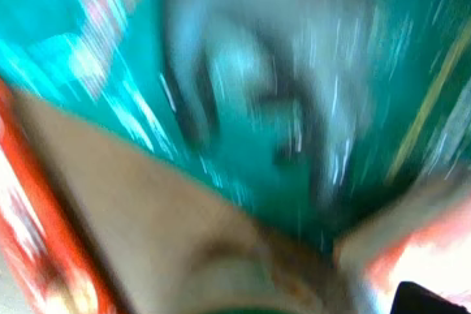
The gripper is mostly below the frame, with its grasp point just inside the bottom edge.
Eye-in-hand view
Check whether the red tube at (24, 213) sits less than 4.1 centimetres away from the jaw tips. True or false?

False

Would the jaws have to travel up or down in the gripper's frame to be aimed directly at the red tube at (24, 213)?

down

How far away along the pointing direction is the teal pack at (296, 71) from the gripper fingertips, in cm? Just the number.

8.8

